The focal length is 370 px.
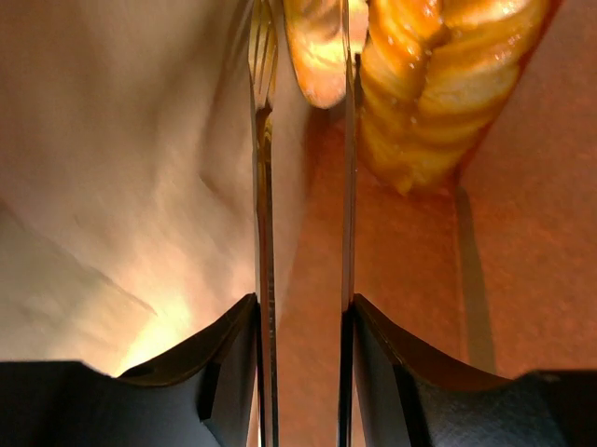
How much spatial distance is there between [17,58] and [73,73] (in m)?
0.019

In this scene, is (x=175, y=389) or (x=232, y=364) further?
(x=232, y=364)

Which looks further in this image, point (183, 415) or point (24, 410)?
point (183, 415)

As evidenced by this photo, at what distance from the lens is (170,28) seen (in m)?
0.168

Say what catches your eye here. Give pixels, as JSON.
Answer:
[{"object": "ridged loaf", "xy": [439, 74]}]

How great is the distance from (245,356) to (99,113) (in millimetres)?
136

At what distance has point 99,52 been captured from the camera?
15.3cm

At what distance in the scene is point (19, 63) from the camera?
137mm

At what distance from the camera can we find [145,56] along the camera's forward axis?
0.552 feet

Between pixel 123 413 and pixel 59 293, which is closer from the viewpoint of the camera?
pixel 123 413

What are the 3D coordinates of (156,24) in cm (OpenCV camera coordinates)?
(-6.7, -9.2, 16.3)

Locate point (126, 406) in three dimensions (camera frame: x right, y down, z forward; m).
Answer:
(-0.022, 0.022, 0.044)

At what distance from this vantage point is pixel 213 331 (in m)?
0.094

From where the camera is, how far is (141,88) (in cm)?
17.7

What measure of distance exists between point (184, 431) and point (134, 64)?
16.4cm

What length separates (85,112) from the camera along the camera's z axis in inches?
6.45

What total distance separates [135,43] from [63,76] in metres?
0.034

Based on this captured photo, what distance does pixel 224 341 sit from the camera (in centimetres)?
8.8
